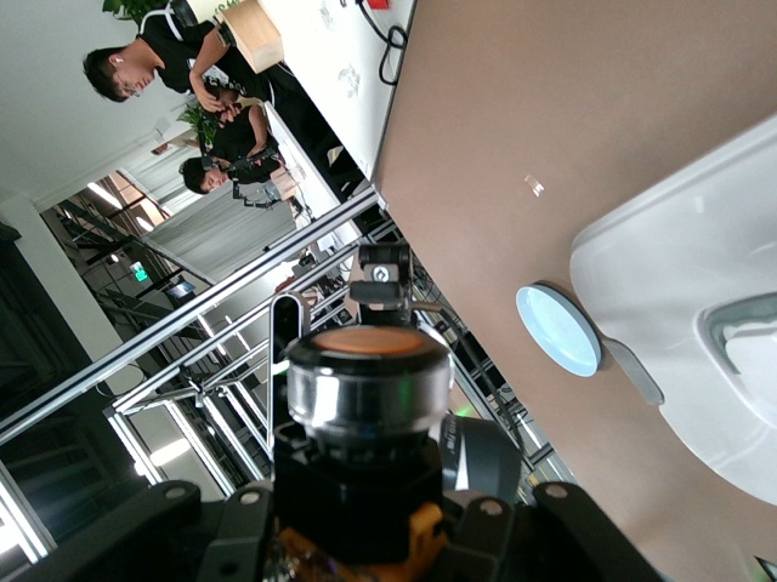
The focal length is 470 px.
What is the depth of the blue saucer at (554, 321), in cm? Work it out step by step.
Real size ≈ 17.9 cm
Opposite edges: (520, 289), (598, 367)
Apparent size = √((598 - 520)² + (367 - 289)²) = 110 px
Distance from the camera = focal length × real size / apparent size = 470 × 17.9 / 110 = 76.5 cm
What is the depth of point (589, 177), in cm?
52.8
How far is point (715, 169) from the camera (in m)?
0.218
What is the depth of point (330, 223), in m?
1.281
